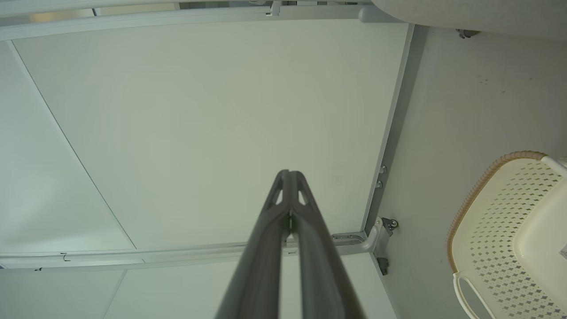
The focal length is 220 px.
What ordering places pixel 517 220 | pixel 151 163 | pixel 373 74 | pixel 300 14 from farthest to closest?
pixel 151 163 > pixel 373 74 > pixel 300 14 > pixel 517 220

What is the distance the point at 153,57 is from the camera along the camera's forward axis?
647mm

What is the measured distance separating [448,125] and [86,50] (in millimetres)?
1080

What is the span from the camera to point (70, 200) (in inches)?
35.72

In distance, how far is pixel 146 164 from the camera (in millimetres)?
836

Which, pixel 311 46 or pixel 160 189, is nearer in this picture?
pixel 311 46

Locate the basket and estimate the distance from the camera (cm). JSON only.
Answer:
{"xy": [504, 230], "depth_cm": 40.8}

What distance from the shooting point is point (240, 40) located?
25.09 inches

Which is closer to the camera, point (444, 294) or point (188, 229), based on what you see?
point (444, 294)

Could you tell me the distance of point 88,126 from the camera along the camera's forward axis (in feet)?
2.44

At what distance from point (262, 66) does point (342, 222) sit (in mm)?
809

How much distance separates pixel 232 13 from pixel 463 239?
0.78 meters

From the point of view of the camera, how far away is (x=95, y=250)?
1.09 m

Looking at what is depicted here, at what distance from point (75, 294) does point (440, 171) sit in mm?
1516

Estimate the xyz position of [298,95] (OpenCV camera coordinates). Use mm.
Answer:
(55, -215, 733)

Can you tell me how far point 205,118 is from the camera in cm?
75.7

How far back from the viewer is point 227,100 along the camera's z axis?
728 millimetres

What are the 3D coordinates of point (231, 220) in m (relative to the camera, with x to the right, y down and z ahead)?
(-0.241, 0.289, 1.026)
